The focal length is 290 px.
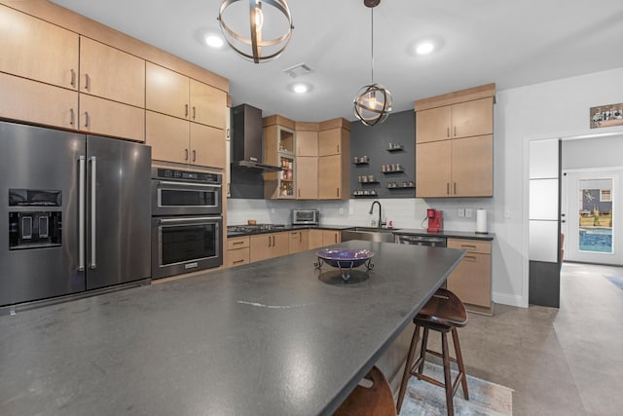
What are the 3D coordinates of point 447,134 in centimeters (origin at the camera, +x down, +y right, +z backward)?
(-94, 174, -370)

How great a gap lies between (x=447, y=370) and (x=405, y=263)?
0.60m

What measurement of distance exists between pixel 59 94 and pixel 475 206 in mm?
4410

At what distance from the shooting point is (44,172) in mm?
1915

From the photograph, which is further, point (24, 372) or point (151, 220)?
point (151, 220)

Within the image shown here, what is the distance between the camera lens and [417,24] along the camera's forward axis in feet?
7.49

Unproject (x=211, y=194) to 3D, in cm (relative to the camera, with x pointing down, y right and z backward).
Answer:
(-14, -105, -304)

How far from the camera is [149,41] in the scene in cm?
251

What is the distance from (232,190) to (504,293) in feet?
12.7

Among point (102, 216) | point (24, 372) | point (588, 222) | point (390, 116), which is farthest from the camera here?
point (588, 222)

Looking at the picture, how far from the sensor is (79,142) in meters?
2.06

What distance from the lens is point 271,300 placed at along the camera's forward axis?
1056 millimetres

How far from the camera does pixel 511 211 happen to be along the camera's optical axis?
3.58 meters

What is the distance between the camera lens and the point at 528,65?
9.76 feet

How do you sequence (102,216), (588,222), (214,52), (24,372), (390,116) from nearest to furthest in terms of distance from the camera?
(24,372) < (102,216) < (214,52) < (390,116) < (588,222)

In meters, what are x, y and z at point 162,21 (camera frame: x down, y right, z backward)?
(-1.46, -1.17, -2.26)

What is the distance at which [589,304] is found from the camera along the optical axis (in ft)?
11.8

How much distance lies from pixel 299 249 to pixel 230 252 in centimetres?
135

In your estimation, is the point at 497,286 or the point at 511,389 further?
the point at 497,286

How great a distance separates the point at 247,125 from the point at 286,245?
1.75 metres

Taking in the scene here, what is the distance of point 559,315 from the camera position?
10.6 feet

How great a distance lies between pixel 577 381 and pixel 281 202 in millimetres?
4077

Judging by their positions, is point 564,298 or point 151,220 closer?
point 151,220
